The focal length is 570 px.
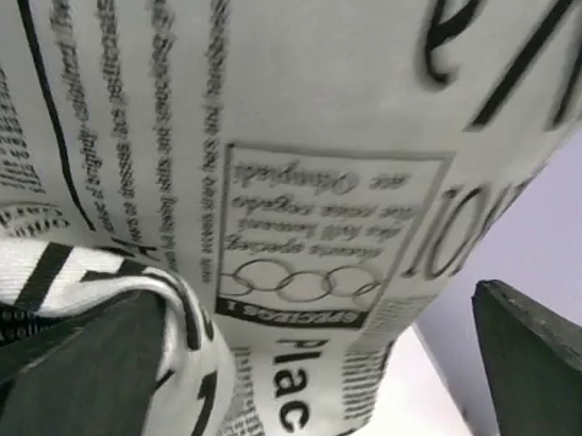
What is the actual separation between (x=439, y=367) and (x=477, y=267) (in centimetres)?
14.8

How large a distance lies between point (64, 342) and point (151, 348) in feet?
0.13

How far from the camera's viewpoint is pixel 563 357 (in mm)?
90

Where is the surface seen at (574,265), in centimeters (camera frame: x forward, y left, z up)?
(65.1, -34.1, -5.8)

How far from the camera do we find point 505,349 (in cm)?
12.3

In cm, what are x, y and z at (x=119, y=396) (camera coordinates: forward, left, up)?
(12.2, 3.6, -3.8)

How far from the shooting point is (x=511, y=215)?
696mm

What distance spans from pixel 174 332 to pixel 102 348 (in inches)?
1.21

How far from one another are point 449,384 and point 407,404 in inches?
6.11

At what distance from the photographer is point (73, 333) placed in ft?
0.35

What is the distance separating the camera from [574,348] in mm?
92

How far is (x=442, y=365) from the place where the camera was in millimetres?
752

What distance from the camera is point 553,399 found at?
95 millimetres

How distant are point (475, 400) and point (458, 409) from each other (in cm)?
2.8

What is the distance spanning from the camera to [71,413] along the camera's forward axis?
0.335ft

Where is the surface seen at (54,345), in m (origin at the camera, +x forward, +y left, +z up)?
(0.103, 0.041, -0.022)

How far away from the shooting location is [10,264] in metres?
0.13
